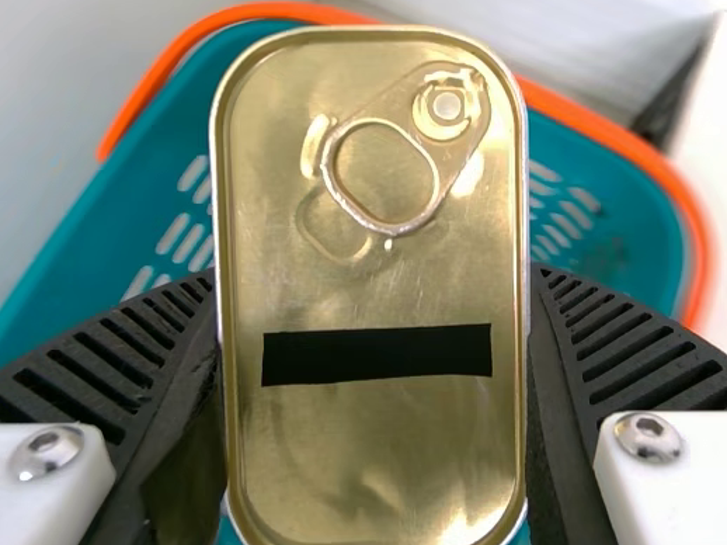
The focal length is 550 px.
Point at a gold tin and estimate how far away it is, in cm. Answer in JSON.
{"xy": [369, 145], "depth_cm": 9.9}
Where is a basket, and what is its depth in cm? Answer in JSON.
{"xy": [615, 219], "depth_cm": 29.4}
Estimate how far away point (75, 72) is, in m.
0.321
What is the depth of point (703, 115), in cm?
32.6
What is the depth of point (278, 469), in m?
0.098
